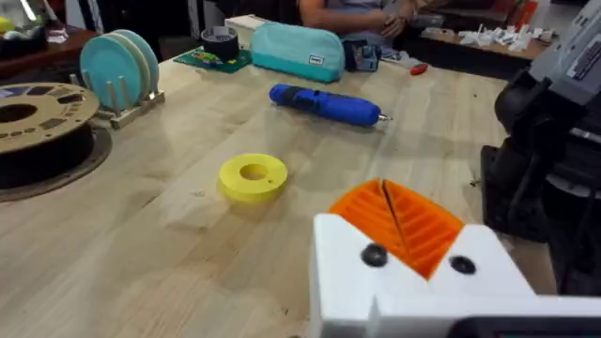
Prompt: How wide is the teal zip pouch @ x=296, y=49 where the fingers would close on it?
Response: around 10.6 centimetres

Prompt: From where this photo was taken, how far away is the teal zip pouch @ x=296, y=49?
Response: around 76.8 centimetres

